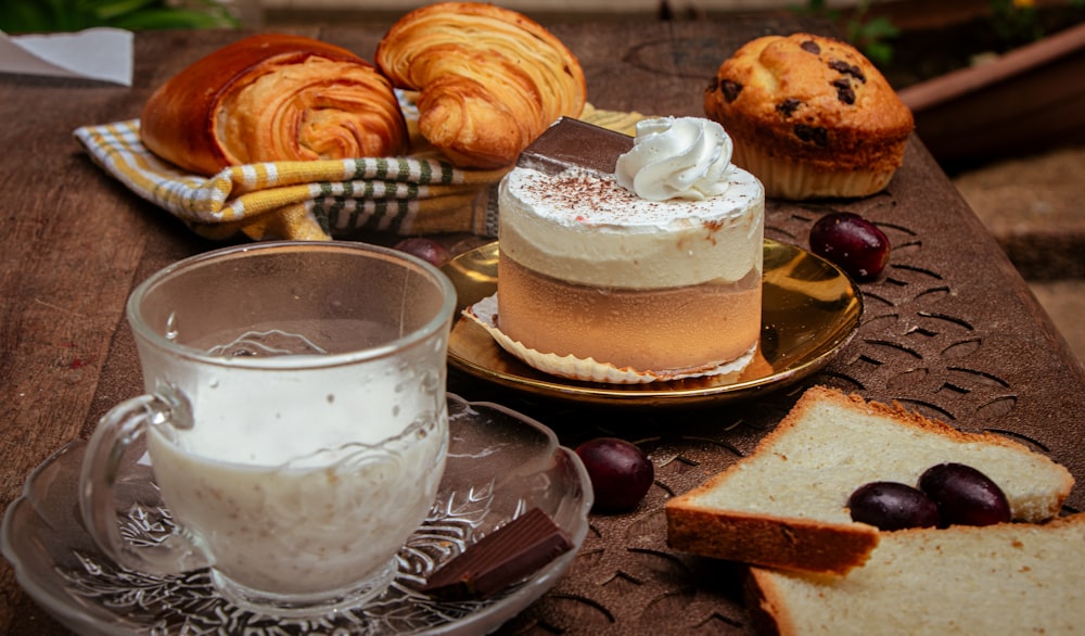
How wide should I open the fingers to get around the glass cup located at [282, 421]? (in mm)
84 millimetres.
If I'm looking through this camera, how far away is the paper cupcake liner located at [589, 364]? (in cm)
51.2 centimetres.
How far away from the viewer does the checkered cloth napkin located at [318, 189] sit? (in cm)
63.8 centimetres.
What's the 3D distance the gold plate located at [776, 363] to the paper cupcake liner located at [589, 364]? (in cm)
6.2 centimetres.
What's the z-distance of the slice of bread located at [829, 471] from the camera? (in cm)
47.3 centimetres.
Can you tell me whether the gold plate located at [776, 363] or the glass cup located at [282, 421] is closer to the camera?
The glass cup.
